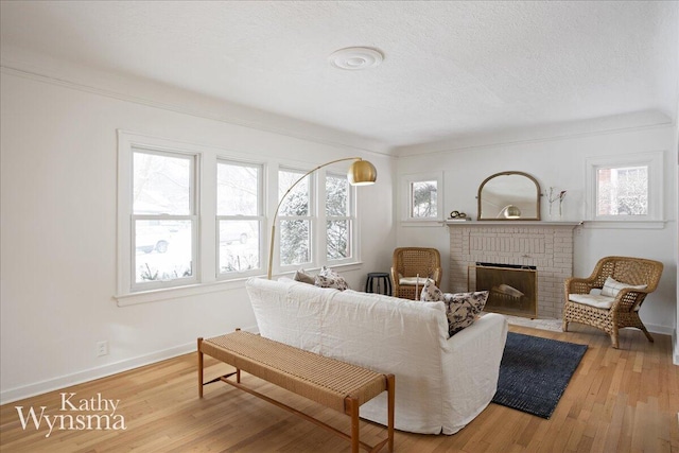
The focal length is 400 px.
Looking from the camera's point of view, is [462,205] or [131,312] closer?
[131,312]

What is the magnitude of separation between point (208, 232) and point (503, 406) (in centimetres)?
304

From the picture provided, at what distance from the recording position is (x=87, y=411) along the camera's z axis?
2703 millimetres

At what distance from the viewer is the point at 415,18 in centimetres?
240

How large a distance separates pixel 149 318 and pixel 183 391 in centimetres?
91

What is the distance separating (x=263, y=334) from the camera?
3.31 m

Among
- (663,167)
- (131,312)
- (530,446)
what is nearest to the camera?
(530,446)

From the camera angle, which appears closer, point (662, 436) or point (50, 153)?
point (662, 436)

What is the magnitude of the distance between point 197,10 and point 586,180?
15.9ft

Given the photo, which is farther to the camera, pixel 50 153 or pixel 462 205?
pixel 462 205

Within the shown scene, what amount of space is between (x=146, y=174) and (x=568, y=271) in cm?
503

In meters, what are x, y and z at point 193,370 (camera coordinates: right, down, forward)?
(-1.25, 1.24, 3.40)

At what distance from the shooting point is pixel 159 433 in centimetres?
242

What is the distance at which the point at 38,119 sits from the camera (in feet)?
9.68

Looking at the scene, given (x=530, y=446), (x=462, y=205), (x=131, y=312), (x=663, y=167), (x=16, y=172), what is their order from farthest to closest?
(x=462, y=205)
(x=663, y=167)
(x=131, y=312)
(x=16, y=172)
(x=530, y=446)

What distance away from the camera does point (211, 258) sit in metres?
4.10

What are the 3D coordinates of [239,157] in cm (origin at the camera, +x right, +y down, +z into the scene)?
(-109, -75, 432)

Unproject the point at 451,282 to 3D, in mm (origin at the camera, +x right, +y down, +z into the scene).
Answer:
(1720, 864, 6109)

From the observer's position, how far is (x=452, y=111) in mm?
4496

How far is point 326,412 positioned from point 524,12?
9.17ft

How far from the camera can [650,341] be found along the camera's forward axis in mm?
4141

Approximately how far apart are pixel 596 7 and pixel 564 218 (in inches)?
136

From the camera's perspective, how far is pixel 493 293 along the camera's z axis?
5688 mm
